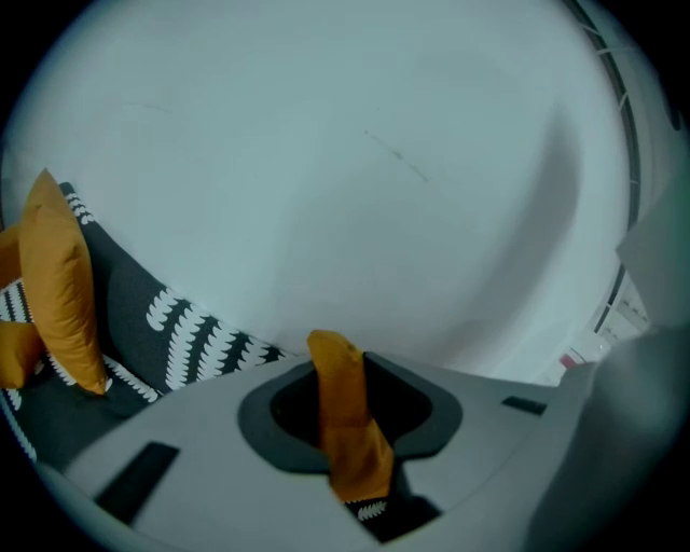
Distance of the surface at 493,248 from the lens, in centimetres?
Roughly 21.7 cm from the viewpoint.
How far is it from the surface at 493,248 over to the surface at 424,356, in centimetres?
approx 26.5 cm
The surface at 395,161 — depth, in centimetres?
I'd say 16.2 cm.
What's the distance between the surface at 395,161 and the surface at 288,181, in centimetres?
The distance is about 12.6 cm.
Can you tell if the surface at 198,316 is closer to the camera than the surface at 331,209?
no
